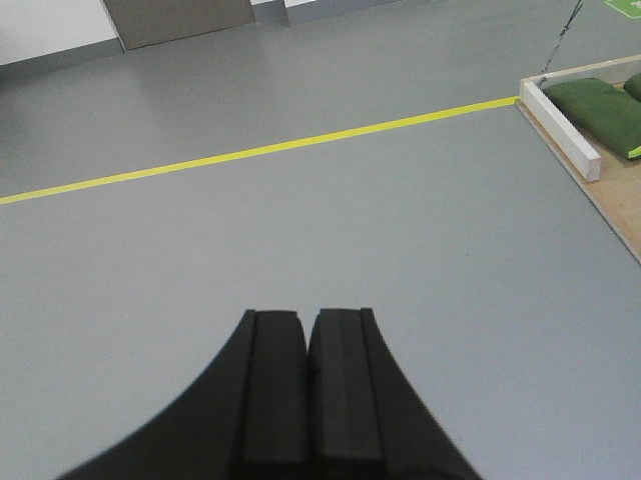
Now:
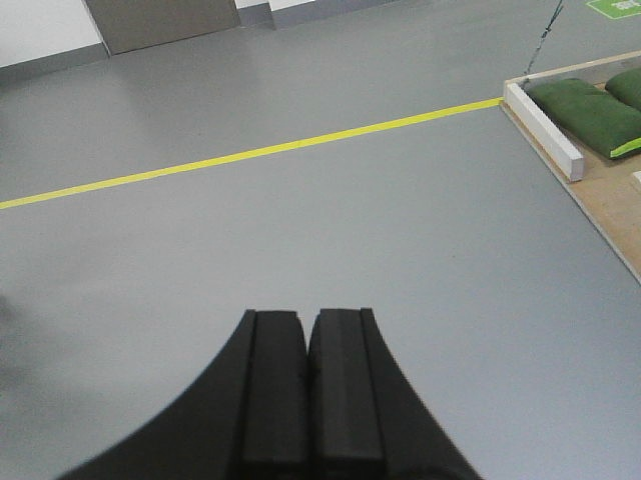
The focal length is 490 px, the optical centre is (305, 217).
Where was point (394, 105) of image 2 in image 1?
[408, 103]
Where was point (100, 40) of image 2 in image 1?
[116, 35]
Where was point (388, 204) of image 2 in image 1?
[401, 202]
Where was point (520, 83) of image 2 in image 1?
[537, 82]
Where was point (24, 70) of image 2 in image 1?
[40, 64]
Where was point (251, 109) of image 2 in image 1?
[265, 105]
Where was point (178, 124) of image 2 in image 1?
[192, 119]
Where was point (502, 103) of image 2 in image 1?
[518, 102]
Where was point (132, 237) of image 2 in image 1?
[146, 231]
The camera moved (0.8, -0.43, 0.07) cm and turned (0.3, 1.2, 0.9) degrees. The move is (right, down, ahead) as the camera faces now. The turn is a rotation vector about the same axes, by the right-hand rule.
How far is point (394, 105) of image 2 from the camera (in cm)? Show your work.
Same point in image 1: (408, 103)
Lens distortion: small
Without the rotation = (408, 103) rotated by (-0.3, -1.2, -0.9) degrees = (395, 105)
Parallax in x = 395 - 394 = 1 px, too small to triangulate
Estimated depth ≈ 192.2 cm
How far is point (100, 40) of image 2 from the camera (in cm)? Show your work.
Same point in image 1: (116, 35)
Lens distortion: small
Without the rotation = (116, 35) rotated by (-0.3, -1.2, -0.9) degrees = (102, 39)
Parallax in x = 102 - 100 = 2 px, too small to triangulate
Estimated depth ≈ 323.0 cm
